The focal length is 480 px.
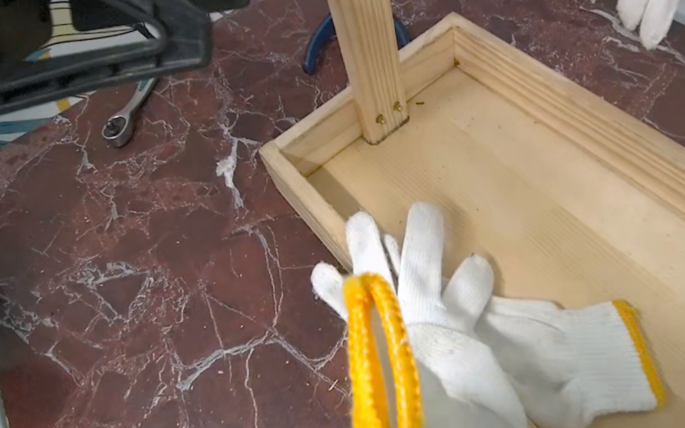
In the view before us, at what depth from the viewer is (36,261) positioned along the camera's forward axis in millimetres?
490

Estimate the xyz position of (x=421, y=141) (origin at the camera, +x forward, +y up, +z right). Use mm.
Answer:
(460, 66, 78)

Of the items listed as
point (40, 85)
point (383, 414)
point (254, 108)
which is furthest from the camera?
point (254, 108)

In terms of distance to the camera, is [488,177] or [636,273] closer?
[636,273]

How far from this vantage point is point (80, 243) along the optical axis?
49.2cm

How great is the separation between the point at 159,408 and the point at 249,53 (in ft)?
1.27

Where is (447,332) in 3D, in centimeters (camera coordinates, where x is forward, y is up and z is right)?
(28.8, -6.8, 6.5)

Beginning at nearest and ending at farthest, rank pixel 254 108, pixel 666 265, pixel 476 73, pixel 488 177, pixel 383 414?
pixel 383 414
pixel 666 265
pixel 488 177
pixel 476 73
pixel 254 108

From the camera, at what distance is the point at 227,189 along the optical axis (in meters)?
0.49

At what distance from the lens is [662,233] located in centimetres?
35.3

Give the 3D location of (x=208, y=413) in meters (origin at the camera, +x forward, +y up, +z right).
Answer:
(0.371, -0.140, -0.098)

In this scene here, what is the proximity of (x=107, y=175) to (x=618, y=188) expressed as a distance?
50.1cm

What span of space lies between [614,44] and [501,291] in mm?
300

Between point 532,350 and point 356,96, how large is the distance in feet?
0.81

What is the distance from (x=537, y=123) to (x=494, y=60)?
0.07m

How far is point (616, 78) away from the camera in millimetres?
454

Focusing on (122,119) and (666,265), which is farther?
(122,119)

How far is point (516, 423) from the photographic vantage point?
25.1 cm

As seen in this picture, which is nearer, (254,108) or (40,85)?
(40,85)

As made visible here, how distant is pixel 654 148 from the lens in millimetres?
343

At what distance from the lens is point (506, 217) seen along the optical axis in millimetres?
394

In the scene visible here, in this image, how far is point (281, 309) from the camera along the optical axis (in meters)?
0.40

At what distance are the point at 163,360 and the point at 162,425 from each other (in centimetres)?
4.8
